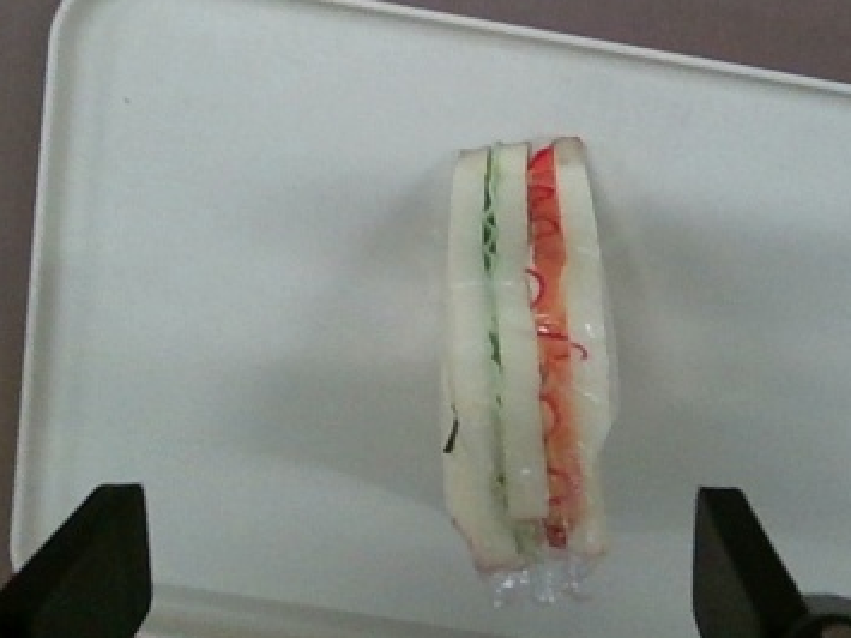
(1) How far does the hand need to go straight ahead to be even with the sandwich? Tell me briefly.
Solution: 5 in or so.
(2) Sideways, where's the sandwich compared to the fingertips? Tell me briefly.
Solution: Roughly 1 in to the right.
